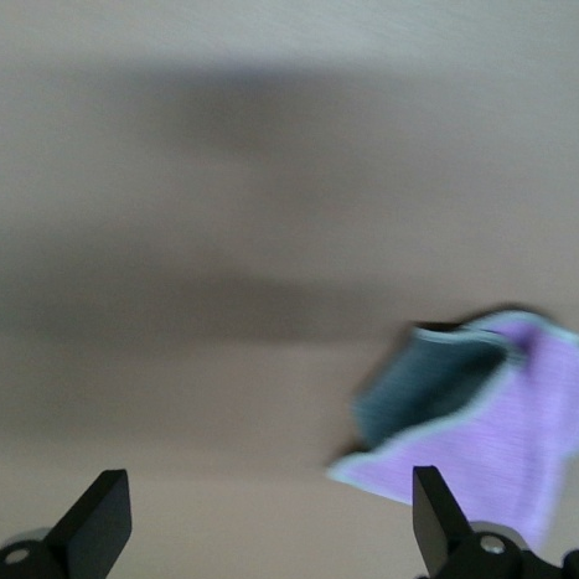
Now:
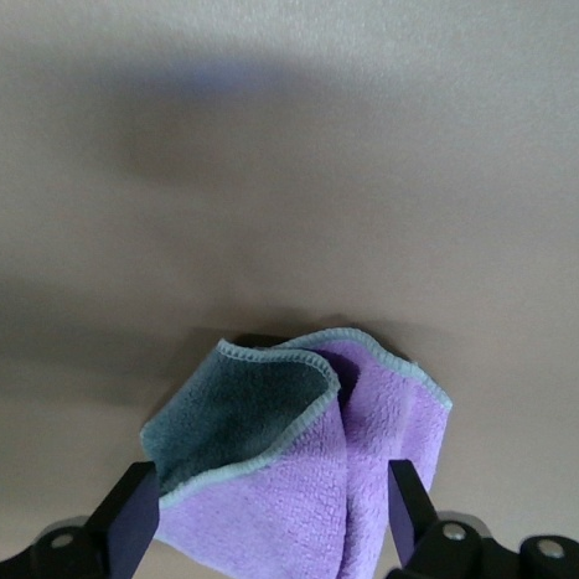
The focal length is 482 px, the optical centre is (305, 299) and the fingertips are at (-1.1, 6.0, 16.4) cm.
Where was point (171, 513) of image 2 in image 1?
[388, 464]
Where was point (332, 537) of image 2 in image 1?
[523, 470]
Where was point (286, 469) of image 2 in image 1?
[483, 419]
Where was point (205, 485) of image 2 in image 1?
[410, 439]
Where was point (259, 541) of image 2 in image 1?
[464, 477]
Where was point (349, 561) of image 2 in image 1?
[534, 490]
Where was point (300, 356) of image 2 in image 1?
[483, 336]
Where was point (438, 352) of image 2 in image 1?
out of view
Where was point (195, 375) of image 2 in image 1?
[397, 356]
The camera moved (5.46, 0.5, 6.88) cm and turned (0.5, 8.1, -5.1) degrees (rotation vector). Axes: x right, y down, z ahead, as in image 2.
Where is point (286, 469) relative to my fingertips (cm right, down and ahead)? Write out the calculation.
Match in image 1: (483, 419)
Lens distortion: small
With the camera's turn undone = (483, 419) rotated by (-0.5, -8.1, 5.1) degrees = (398, 431)
Shift in x = 398 - 286 = 112 px
Pixels from centre = 398 - 305 = 93 px
Depth = (focal length * move right - pixels from centre * move ahead) / shift = (482 * 5.46 - 93 * 6.88) / 112 = (2631.72 - 639.84) / 112 = 1991.88 / 112 = 17.8 cm
Right of the camera = (x - centre x) * depth / focal length = (286 - 305) * 17.8 / 482 = -0.7 cm
Down from the camera = (y - centre y) * depth / focal length = (469 - 299) * 17.8 / 482 = 6.3 cm
From the fingertips = (right, down, depth) - fingertips = (-0.7, 6.3, 17.8) - (-1.1, 6.0, 16.4) = (0.4, 0.3, 1.4) cm
Between the fingers? maybe
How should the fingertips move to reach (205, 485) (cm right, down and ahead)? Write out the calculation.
Match in image 1: (410, 439)
Lens distortion: small
With the camera's turn undone = (410, 439) rotated by (-0.5, -8.1, 5.1) degrees = (328, 447)
Shift in x = 328 - 205 = 123 px
Pixels from centre = 328 - 305 = 23 px
Depth = (focal length * move right - pixels from centre * move ahead) / shift = (482 * 5.46 - 23 * 6.88) / 123 = (2631.72 - 158.24) / 123 = 2473.48 / 123 = 20.1 cm
Right of the camera = (x - centre x) * depth / focal length = (205 - 305) * 20.1 / 482 = -4.2 cm
Down from the camera = (y - centre y) * depth / focal length = (485 - 299) * 20.1 / 482 = 7.8 cm
From the fingertips = (right, down, depth) - fingertips = (-4.2, 7.8, 20.1) - (-1.1, 6.0, 16.4) = (-3.1, 1.8, 3.7) cm
Between the fingers? no
